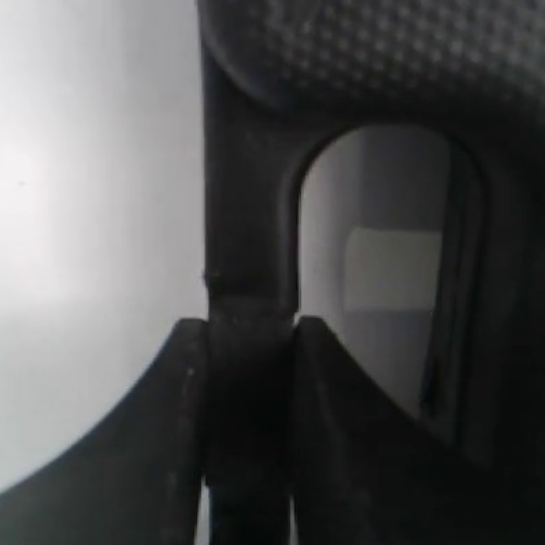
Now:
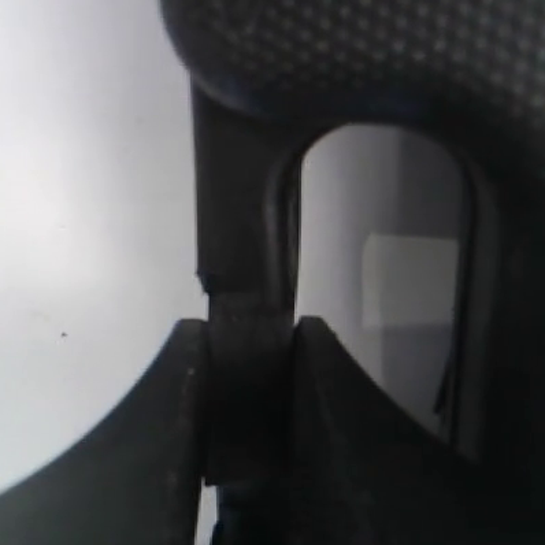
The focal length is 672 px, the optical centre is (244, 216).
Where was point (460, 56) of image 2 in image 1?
moved
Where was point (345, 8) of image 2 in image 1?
moved
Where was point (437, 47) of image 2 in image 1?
moved
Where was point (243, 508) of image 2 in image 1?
moved
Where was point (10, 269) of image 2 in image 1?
out of view
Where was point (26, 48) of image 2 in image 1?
out of view
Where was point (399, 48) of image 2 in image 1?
moved
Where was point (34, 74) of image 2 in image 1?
out of view
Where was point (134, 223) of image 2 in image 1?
out of view
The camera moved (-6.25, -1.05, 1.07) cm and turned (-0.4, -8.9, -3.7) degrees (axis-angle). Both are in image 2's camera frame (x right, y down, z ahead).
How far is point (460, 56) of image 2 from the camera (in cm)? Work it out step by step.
In image 1: it moved, so can't triangulate
Depth by eye: about 7.1 cm
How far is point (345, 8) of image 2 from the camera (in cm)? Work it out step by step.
In image 1: it moved, so can't triangulate
Depth by eye: about 7.4 cm
